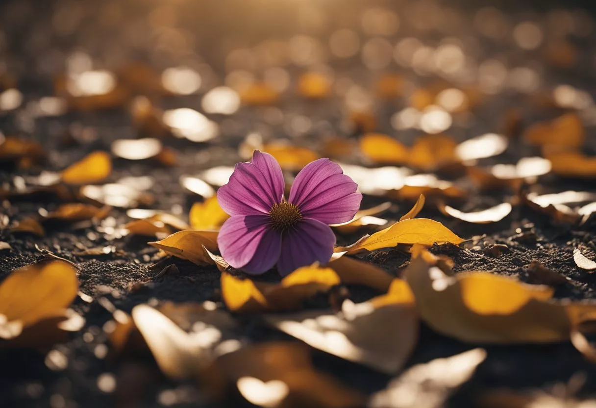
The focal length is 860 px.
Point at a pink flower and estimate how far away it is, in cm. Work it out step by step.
Location: (282, 218)
Edges: (217, 236), (357, 187)
Span in the image = √((357 - 217)² + (236 - 187)²) = 148 px
Real span ≈ 5.3 cm
Distance = focal length · real span / span in the image = 860 · 5.3 / 148 = 30.8 cm
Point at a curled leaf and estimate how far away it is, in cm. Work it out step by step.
Location: (189, 245)
Edges: (149, 244), (217, 245)
Span in the image = √((217 - 149)² + (245 - 244)²) = 68 px
Real span ≈ 2.5 cm
Distance = focal length · real span / span in the image = 860 · 2.5 / 68 = 31.6 cm
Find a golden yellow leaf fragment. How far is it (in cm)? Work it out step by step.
Location: (361, 329)
Edges: (269, 323), (417, 328)
Span in the image = √((417 - 269)² + (328 - 323)²) = 148 px
Real span ≈ 4.6 cm
Distance = focal length · real span / span in the image = 860 · 4.6 / 148 = 26.7 cm
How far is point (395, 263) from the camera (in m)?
0.317
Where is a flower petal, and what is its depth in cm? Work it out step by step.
Location: (325, 192)
Edges: (296, 176), (356, 211)
Span in the image = √((356 - 296)² + (211 - 176)²) = 69 px
Real span ≈ 2.5 cm
Distance = focal length · real span / span in the image = 860 · 2.5 / 69 = 31.2 cm
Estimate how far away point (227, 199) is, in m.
0.308
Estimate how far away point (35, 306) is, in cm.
27.6
